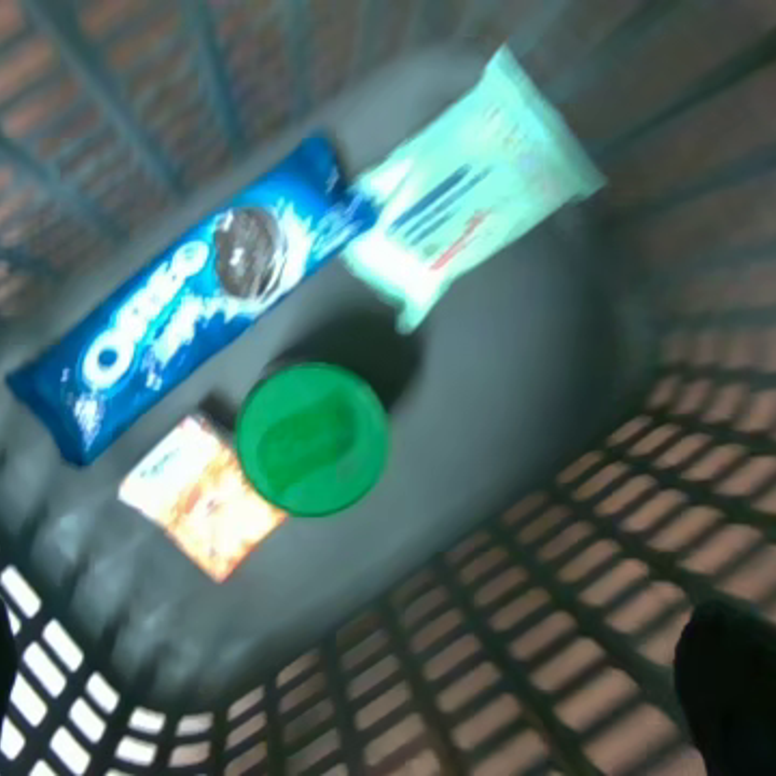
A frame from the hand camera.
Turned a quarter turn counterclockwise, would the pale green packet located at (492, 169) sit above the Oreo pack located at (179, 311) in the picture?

yes

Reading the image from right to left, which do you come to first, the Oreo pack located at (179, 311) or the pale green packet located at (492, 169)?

the pale green packet

